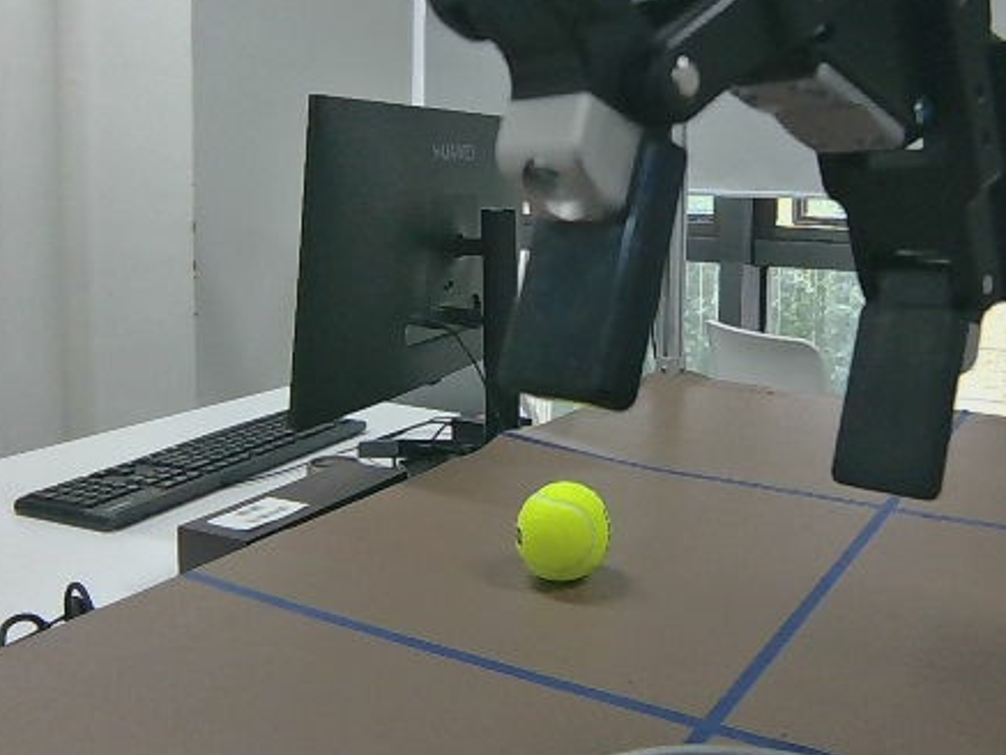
the ball is the destination; in depth from the camera, the monitor goes closer
For the monitor to get to the ball, it must be dragged across the image to the right.
Vertical direction in the photo, the ball to the monitor: up.
